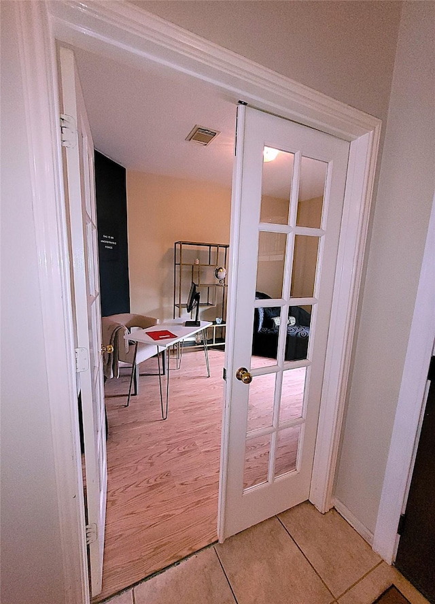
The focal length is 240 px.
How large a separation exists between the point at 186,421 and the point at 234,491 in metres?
1.08

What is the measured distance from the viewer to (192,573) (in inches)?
43.9

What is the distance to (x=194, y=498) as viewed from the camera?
1.51 meters

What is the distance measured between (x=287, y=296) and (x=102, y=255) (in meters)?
2.41

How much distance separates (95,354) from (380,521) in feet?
5.35

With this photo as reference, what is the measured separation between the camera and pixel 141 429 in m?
2.08

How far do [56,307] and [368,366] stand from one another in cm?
141

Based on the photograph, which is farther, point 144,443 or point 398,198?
point 144,443

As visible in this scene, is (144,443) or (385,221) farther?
(144,443)

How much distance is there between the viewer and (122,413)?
2287 millimetres

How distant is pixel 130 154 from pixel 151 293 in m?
1.79

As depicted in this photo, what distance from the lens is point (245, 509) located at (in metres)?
1.28

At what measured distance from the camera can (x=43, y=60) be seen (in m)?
0.63

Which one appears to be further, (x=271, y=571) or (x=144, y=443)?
(x=144, y=443)

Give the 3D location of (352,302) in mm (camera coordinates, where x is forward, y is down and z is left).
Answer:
(1233, 2, -687)

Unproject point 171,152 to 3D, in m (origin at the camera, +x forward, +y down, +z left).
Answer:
(2.53, -1.56, 0.48)

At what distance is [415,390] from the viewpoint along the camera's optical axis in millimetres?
1061

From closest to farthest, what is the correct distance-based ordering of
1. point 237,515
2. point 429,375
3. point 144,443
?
point 429,375, point 237,515, point 144,443

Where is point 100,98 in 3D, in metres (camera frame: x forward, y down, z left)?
(1.66, -1.40, 0.80)

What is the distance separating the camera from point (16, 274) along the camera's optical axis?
668 mm

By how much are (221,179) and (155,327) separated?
86.8 inches

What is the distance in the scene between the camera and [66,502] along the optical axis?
82cm

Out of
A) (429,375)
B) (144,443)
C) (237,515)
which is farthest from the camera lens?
(144,443)
